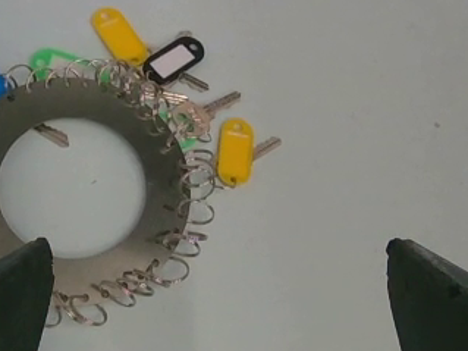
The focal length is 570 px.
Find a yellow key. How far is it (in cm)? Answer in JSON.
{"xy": [109, 21], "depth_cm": 37.8}
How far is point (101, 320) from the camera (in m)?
0.319
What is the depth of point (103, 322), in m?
0.315
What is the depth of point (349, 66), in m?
0.425
